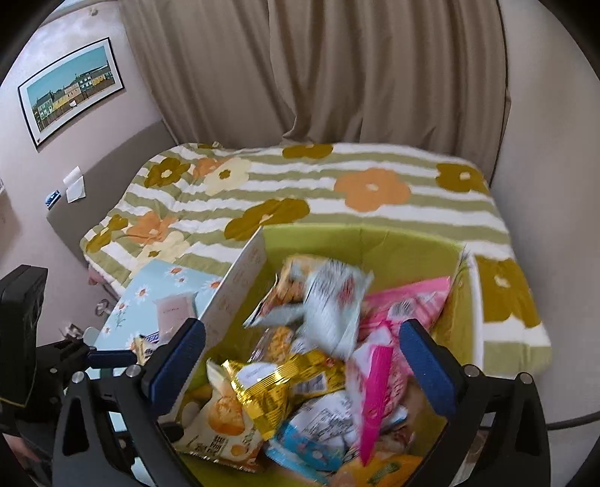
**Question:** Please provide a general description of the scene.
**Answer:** The photo shows a bedroom in which an open box filled with assorted packets stands in front of a bed. The bed has a striped, floral cover, with a curtain behind it and a framed picture on the wall to the left. Dark gripper fingers with blue pads extend into view from the lower edge.

**Question:** Distance from camera: which is greater, the spot at (423, 266) or the spot at (147, 312)?
**Answer:** The spot at (147, 312).

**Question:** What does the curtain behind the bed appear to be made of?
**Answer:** The curtain appears to be made of fabric.

**Question:** Estimate the real-world distance between the spot at (326, 392) and the striped flower quilt at (300, 187).
**Answer:** 76.1 cm.

**Question:** The spot at (282, 441) nearer to the lens than the striped flower quilt at (300, 187)? True or false?
**Answer:** True.

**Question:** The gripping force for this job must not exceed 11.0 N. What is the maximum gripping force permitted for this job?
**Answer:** 11.0 N

**Question:** Distance to the green-lined box at (409, 240) exceeds distance to the spot at (326, 392) by how much?
**Answer:** 4.9 cm.

